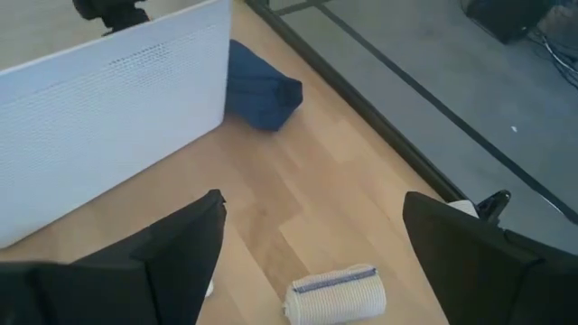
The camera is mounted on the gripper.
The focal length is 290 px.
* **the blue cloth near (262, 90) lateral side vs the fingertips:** Left
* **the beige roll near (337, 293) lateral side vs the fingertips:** Right
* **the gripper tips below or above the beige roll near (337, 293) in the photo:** Above
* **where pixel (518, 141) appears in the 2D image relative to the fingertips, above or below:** Above
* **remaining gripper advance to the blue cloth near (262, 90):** 38.1 centimetres
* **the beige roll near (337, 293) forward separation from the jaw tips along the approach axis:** 14.7 centimetres
